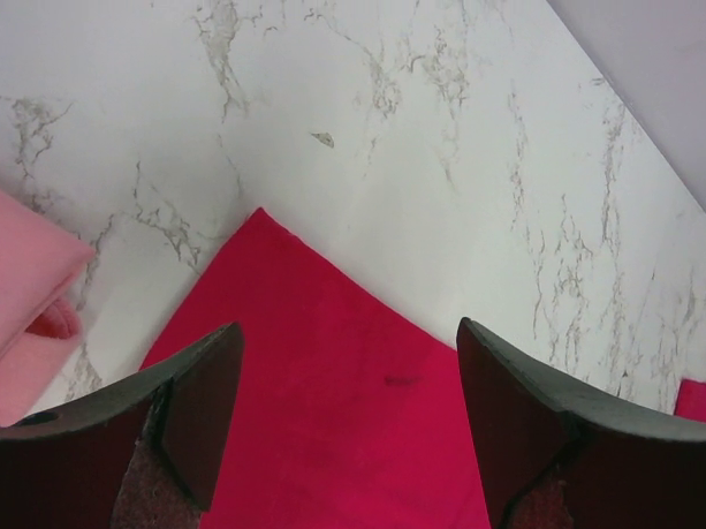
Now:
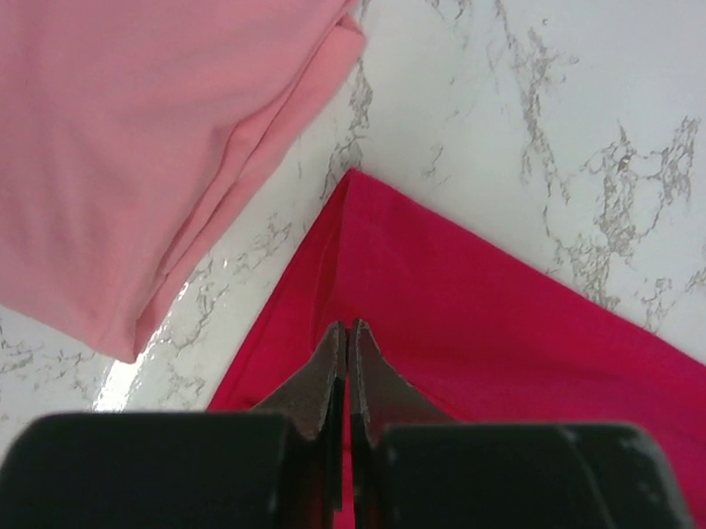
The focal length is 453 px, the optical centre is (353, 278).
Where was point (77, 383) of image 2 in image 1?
out of view
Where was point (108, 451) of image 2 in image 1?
on the gripper
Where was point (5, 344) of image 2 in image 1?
out of view
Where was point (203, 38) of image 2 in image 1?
out of view
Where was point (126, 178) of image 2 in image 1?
out of view
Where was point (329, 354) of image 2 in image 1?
on the gripper
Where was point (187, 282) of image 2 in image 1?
out of view
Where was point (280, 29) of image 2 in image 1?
out of view
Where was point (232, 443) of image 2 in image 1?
on the gripper
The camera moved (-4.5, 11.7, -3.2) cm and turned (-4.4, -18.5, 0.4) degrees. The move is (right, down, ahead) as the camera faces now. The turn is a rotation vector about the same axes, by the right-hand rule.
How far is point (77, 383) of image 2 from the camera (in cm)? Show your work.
In image 1: out of view, so can't triangulate
Depth ≈ 20.9 cm
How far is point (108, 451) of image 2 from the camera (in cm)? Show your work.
In image 1: it moves with the camera, so can't triangulate
Depth ≈ 3.2 cm
